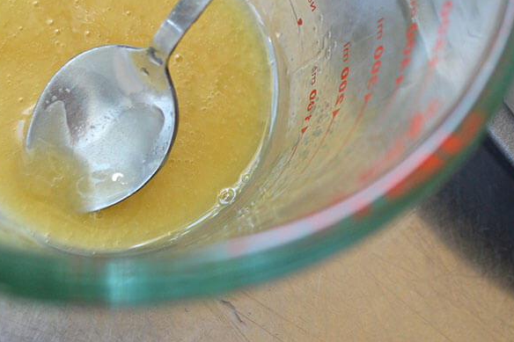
Input: is the spoon bowl near column 108, row 120 thinner than 2cm across
a: No b: Yes
Output: a
Input: Tell me the distance from the viewpoint to the spoon bowl near column 108, row 120.
a: 66.6cm b: 8.0cm c: 32.9cm d: 16.2cm
Output: c
